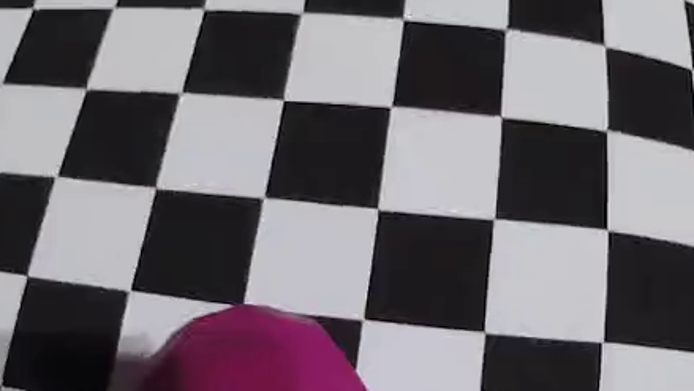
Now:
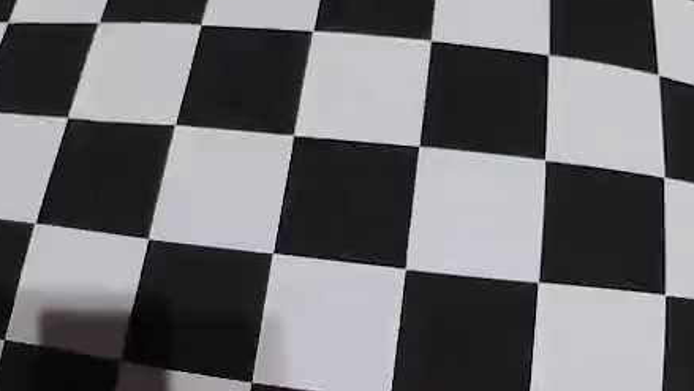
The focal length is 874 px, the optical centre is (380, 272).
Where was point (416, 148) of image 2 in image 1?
[388, 108]
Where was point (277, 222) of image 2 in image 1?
[268, 172]
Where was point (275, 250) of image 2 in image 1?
[266, 196]
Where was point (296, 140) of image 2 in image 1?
[285, 104]
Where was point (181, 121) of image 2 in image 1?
[186, 89]
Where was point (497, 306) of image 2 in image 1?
[458, 240]
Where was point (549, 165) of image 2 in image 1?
[504, 121]
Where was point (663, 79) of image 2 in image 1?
[609, 50]
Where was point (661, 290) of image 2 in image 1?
[604, 226]
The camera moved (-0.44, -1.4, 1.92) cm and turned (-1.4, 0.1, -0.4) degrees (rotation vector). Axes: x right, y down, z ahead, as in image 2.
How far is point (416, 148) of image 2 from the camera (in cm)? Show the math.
Same point in image 1: (388, 108)
Lens distortion: small
Corrected for the turn = (388, 108) rotated by (1.4, -0.1, 0.4) degrees = (388, 86)
Parallax in y = 86 - 148 = -62 px
Pixels from centre = 86 - 272 = -186 px
Depth = (focal length * move down - pixels from centre * move ahead) / parallax = (874 * (-1.4) - (-186) * 1.92) / (-62) = (-1223.6 - (-357.12)) / (-62) = -866.48 / (-62) = 14.0 cm
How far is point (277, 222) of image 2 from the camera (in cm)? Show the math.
Same point in image 1: (268, 172)
Lens distortion: small
Corrected for the turn = (268, 172) rotated by (1.4, -0.1, 0.4) degrees = (267, 149)
Parallax in y = 149 - 222 = -73 px
Pixels from centre = 149 - 272 = -123 px
Depth = (focal length * move down - pixels from centre * move ahead) / parallax = (874 * (-1.4) - (-123) * 1.92) / (-73) = (-1223.6 - (-236.16)) / (-73) = -987.44 / (-73) = 13.5 cm
